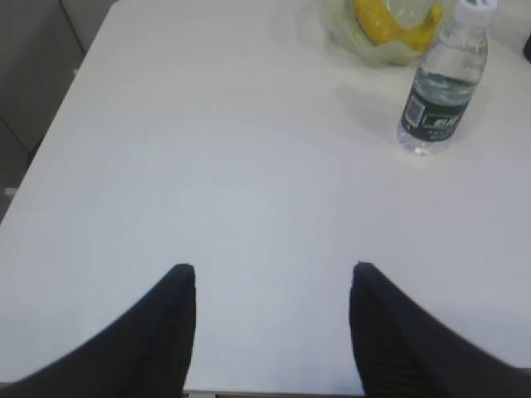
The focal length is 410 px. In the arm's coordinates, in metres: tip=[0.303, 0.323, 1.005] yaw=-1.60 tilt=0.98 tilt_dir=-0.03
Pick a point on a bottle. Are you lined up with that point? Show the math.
Bottle: pixel (449, 75)
Where the gripper would land if lowered straight down: below the picture
Offset right in the picture ≈ 0.165 m
Offset up in the picture ≈ 0.259 m
Picture right, in the arm's axes = (cos(yaw), sin(yaw)) = (cos(-1.60), sin(-1.60)) = (-0.029, -1.000)
Picture up, in the arm's axes = (-sin(yaw), cos(yaw)) = (1.000, -0.029)
Move = offset right * picture right + offset up * picture up = 0.165 * (-0.029, -1.000) + 0.259 * (1.000, -0.029) = (0.254, -0.173) m
Target = tip + move = (0.303, 0.323) + (0.254, -0.173) = (0.557, 0.150) m
Length of the move = sqrt(0.254^2 + (-0.173)^2) = 0.307 m
Lined up (within 0.02 m)? 0.307 >= 0.02, so no
